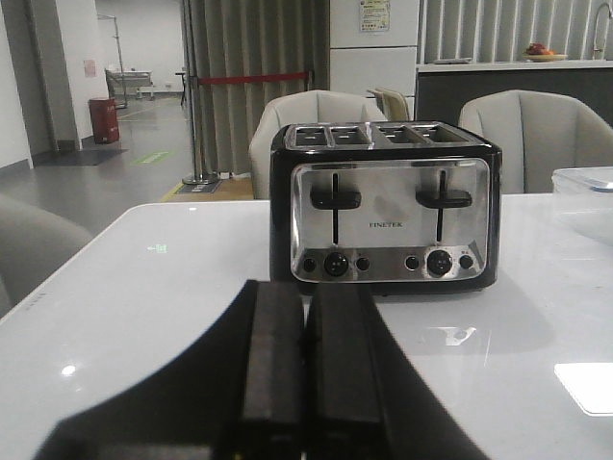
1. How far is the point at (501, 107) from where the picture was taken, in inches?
53.8 inches
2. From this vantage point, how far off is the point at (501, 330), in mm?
486 millimeters
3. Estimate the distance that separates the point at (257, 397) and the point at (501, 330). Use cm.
46.5 centimeters
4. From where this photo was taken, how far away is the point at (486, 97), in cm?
137.1 centimeters
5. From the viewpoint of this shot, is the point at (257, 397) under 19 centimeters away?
yep
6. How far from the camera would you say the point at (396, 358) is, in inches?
3.4 inches
